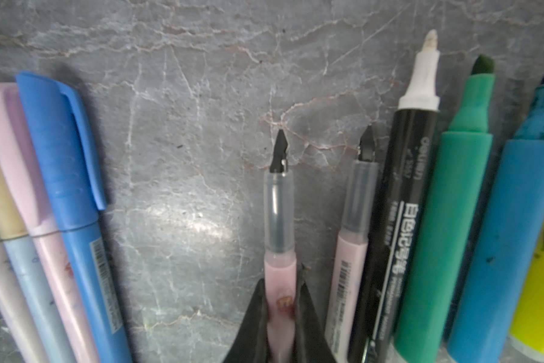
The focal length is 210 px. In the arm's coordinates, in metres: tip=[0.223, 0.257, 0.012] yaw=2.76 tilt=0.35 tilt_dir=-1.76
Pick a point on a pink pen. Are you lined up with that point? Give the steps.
Pink pen: pixel (284, 296)
Spot straight below the gripper: (278, 287)
Error right in the picture ~ 0.004 m
Error up in the picture ~ 0.010 m, after correcting for the viewing angle (in raw pixels, the point is below the landing spot)
Picture right, in the arm's axes = (cos(yaw), sin(yaw)) = (cos(2.76), sin(2.76)) = (-0.928, 0.372)
Picture up, in the arm's axes = (-sin(yaw), cos(yaw)) = (-0.372, -0.928)
Move = error right * picture right + error up * picture up = 0.004 * (-0.928, 0.372) + 0.010 * (-0.372, -0.928) = (-0.007, -0.008) m
Target = tip + move = (0.223, 0.257) + (-0.007, -0.008) = (0.216, 0.249) m
Distance to move = sqrt((-0.007)**2 + (-0.008)**2) = 0.011 m
Lined up (within 0.02 m)? 0.011 < 0.02, so yes
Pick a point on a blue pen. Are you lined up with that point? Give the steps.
Blue pen: pixel (60, 132)
Spot straight below the gripper: (278, 287)
Error right in the picture ~ -0.084 m
Error up in the picture ~ 0.067 m
Picture right, in the arm's axes = (cos(yaw), sin(yaw)) = (cos(2.76), sin(2.76)) = (-0.928, 0.372)
Picture up, in the arm's axes = (-sin(yaw), cos(yaw)) = (-0.372, -0.928)
Move = error right * picture right + error up * picture up = -0.084 * (-0.928, 0.372) + 0.067 * (-0.372, -0.928) = (0.053, -0.093) m
Target = tip + move = (0.223, 0.257) + (0.053, -0.093) = (0.276, 0.164) m
Distance to move = sqrt(0.053**2 + (-0.093)**2) = 0.107 m
Lined up (within 0.02 m)? 0.107 >= 0.02, so no
